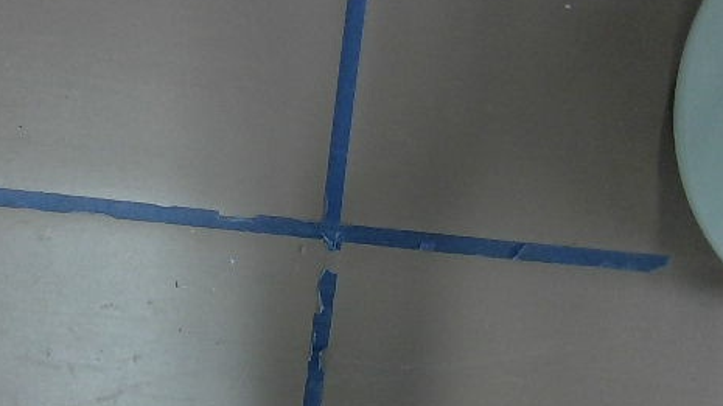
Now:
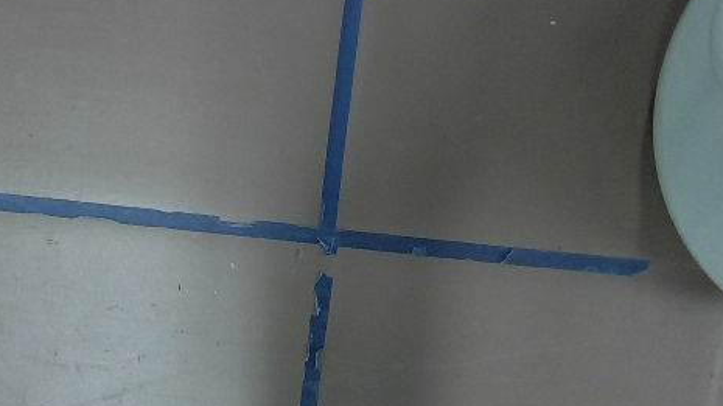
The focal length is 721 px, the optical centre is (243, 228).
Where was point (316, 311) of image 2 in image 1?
[319, 309]
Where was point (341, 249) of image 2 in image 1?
[345, 245]
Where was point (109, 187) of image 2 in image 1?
[103, 180]
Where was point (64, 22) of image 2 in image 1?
[55, 7]
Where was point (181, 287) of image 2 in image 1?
[178, 284]
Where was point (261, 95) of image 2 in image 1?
[262, 84]
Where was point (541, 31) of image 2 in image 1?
[555, 17]
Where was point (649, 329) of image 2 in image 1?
[666, 327]
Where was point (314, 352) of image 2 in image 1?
[317, 351]
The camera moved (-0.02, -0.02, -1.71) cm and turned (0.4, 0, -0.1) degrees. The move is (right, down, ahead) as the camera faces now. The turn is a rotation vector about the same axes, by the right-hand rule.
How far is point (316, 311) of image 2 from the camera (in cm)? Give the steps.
Match in image 1: (319, 309)
Lens distortion: small
Corrected for the turn = (319, 309) rotated by (-0.4, 0, 0.1) degrees = (319, 314)
Disparity in x = 319 - 316 = 3 px, too small to triangulate
Estimated depth ≈ 41.7 cm
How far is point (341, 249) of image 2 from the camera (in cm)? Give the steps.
Match in image 1: (345, 245)
Lens distortion: small
Corrected for the turn = (345, 245) rotated by (-0.4, 0, 0.1) degrees = (345, 250)
Disparity in x = 345 - 341 = 4 px, too small to triangulate
Estimated depth ≈ 41.1 cm
